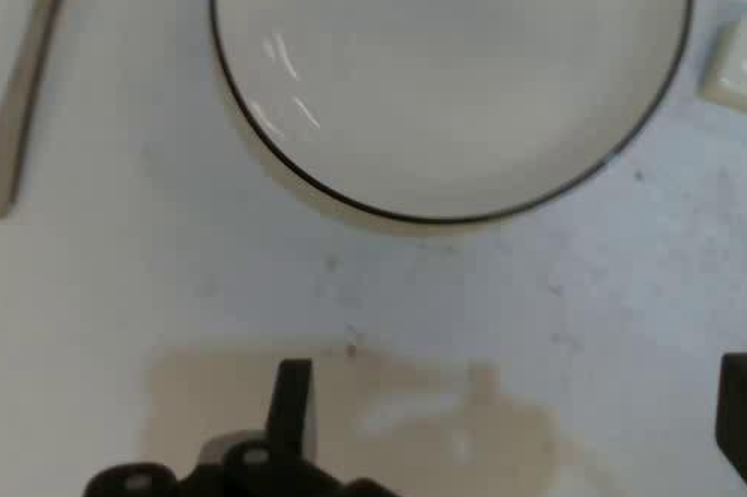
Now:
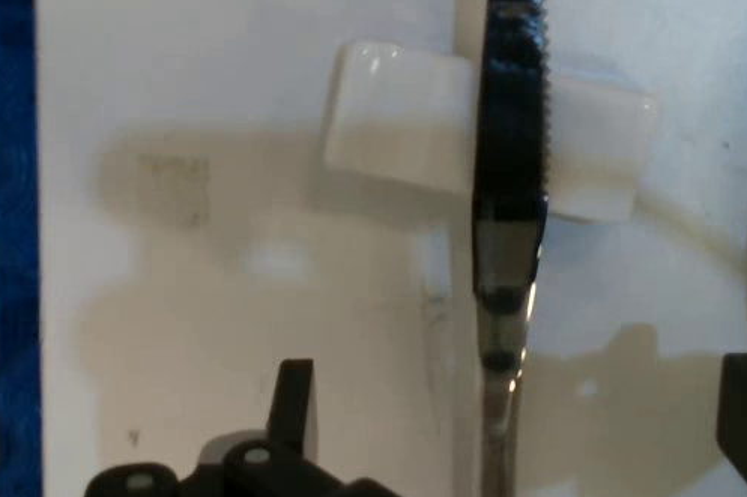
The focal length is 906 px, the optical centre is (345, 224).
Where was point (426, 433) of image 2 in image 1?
[22, 15]
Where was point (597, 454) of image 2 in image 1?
[110, 53]
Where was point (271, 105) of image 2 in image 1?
out of view
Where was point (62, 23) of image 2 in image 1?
out of view
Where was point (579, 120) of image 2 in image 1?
out of view
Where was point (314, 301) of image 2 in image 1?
out of view
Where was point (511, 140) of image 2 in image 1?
out of view
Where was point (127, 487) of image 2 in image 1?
on the gripper
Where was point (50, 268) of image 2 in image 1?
out of view
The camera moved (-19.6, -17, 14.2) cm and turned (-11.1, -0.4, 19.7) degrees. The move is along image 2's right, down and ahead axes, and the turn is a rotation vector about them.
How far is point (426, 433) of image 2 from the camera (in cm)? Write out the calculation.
In image 1: (22, 15)
Lens distortion: small
Corrected for the turn = (22, 15) rotated by (11.1, 0.4, -19.7) degrees = (-73, -46)
Shift in x = -73 - 426 = -499 px
Pixels from centre = -73 - 345 = -418 px
Depth = (focal length * move right - pixels from centre * move ahead) / shift = (906 * (-19.6) - (-418) * 14.2) / (-499) = (-17757.6 - (-5935.6)) / (-499) = -11822 / (-499) = 23.7 cm
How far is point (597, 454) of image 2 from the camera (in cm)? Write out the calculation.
In image 1: (110, 53)
Lens distortion: small
Corrected for the turn = (110, 53) rotated by (11.1, 0.4, -19.7) degrees = (29, -39)
Shift in x = 29 - 597 = -568 px
Pixels from centre = 29 - 345 = -316 px
Depth = (focal length * move right - pixels from centre * move ahead) / shift = (906 * (-19.6) - (-316) * 14.2) / (-568) = (-17757.6 - (-4487.2)) / (-568) = -13270.4 / (-568) = 23.4 cm
